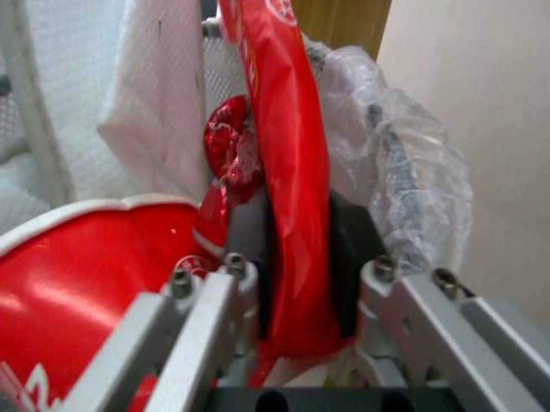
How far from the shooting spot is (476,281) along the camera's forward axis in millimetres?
701
